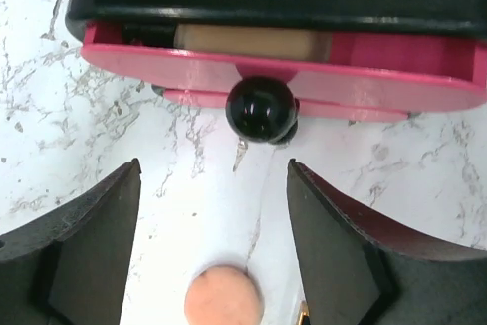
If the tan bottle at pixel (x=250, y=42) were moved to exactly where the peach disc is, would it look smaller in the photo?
Yes.

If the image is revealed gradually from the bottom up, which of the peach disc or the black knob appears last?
The black knob.

